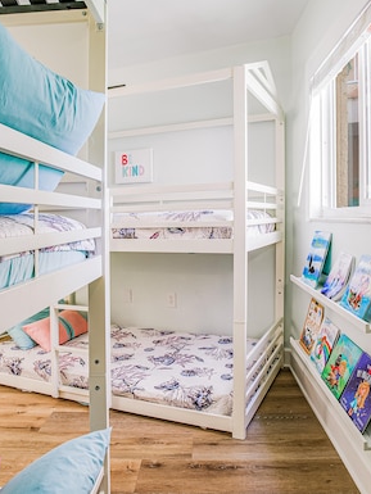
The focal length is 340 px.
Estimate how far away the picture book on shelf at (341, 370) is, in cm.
142.5
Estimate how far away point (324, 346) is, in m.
1.63
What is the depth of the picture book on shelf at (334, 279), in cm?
152.0
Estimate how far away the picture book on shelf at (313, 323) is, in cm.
185.8
